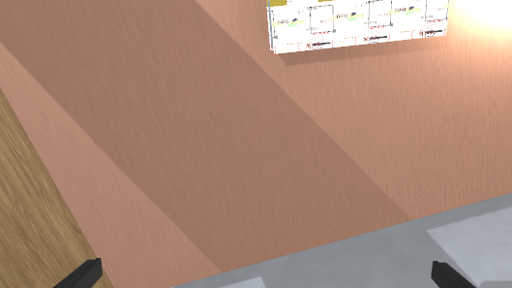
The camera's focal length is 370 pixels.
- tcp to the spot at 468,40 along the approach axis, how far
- 30.5 cm
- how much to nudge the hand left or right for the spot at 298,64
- 3.2 cm to the right
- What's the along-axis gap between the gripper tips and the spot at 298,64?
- 28.8 cm
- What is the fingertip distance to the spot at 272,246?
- 36.0 cm
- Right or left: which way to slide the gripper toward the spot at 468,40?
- right
